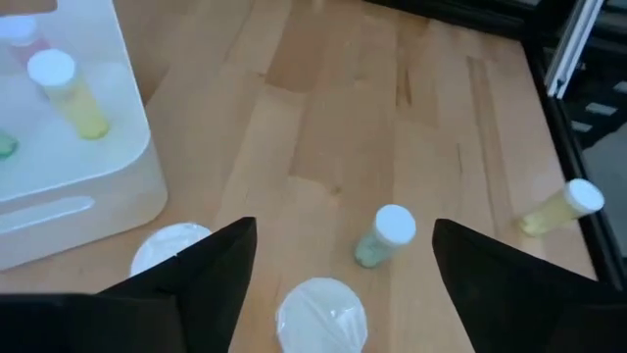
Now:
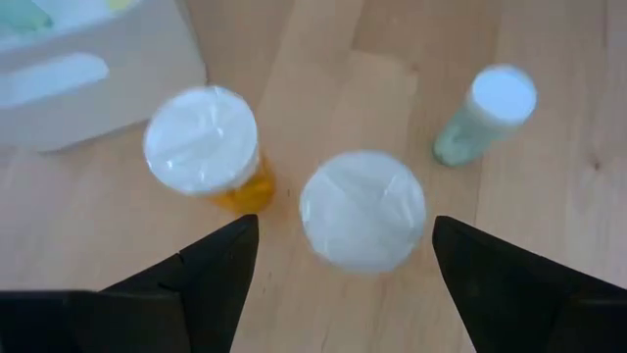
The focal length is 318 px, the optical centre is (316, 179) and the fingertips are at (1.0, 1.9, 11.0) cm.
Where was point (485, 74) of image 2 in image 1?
[384, 208]
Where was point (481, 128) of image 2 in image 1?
[384, 246]
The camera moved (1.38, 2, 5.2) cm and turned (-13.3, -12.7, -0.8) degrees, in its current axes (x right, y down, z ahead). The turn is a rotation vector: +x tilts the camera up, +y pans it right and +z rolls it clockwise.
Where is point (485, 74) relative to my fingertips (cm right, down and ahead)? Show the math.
Same point in image 1: (384, 208)
Lens distortion: small
Corrected for the turn = (384, 208) rotated by (13.3, 12.7, 0.8) degrees = (464, 134)
Parallax in y = 134 - 74 = 60 px
Pixels from centre = 134 - 179 = -45 px
Depth = (focal length · move down - pixels from centre · move ahead) / parallax = (318 · 2 - (-45) · 5.2) / 60 = (636 - (-234)) / 60 = 870 / 60 = 14.5 cm
Right of the camera = (x - centre x) · depth / focal length = (485 - 316) · 14.5 / 318 = 7.7 cm
Down from the camera = (y - centre y) · depth / focal length = (74 - 179) · 14.5 / 318 = -4.8 cm
From the fingertips = (right, down, depth) - fingertips = (7.7, -4.8, 14.5) - (1.0, 1.9, 11.0) = (6.7, -6.7, 3.5) cm
Between the fingers? no
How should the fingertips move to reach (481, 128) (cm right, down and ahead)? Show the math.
Same point in image 1: (384, 246)
Lens distortion: small
Corrected for the turn = (384, 246) rotated by (13.3, 12.7, 0.8) degrees = (460, 175)
Parallax in y = 175 - 128 = 47 px
Pixels from centre = 175 - 179 = -4 px
Depth = (focal length · move down - pixels from centre · move ahead) / parallax = (318 · 2 - (-4) · 5.2) / 47 = (636 - (-20.8)) / 47 = 656.8 / 47 = 14.0 cm
Right of the camera = (x - centre x) · depth / focal length = (481 - 316) · 14.0 / 318 = 7.3 cm
Down from the camera = (y - centre y) · depth / focal length = (128 - 179) · 14.0 / 318 = -2.2 cm
From the fingertips = (right, down, depth) - fingertips = (7.3, -2.2, 14.0) - (1.0, 1.9, 11.0) = (6.3, -4.1, 3.0) cm
Between the fingers? no
